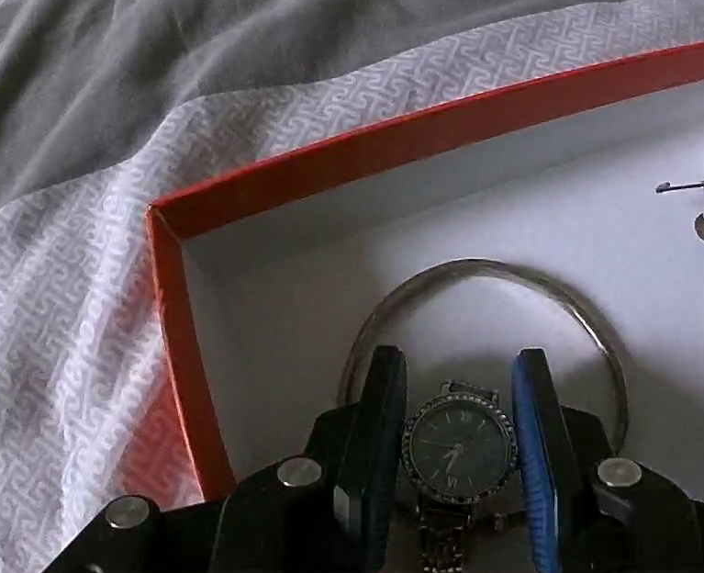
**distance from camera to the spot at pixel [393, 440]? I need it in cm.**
Roughly 10.4 cm from the viewpoint.

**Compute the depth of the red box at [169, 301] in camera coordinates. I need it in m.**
Depth: 0.112 m.

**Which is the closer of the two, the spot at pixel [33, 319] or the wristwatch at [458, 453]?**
The wristwatch at [458, 453] is in front.

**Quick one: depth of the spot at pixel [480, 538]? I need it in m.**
The spot at pixel [480, 538] sits about 0.115 m away.

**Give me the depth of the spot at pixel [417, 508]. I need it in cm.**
Approximately 11.8 cm.

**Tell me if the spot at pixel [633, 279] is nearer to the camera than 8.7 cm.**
no

